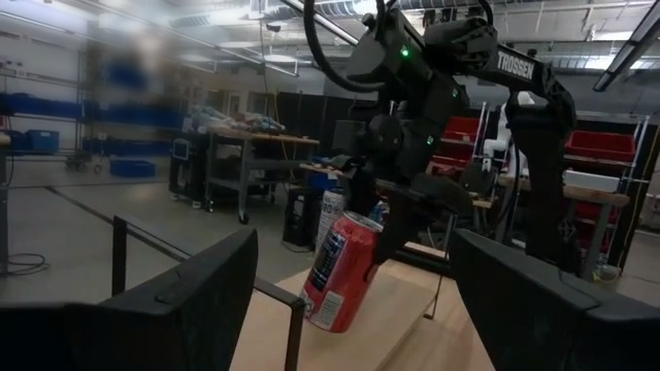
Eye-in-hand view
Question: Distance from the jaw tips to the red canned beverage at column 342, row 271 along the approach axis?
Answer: 7.5 in

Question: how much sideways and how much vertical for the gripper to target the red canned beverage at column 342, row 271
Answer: left by 0.0 in, then down by 5.3 in

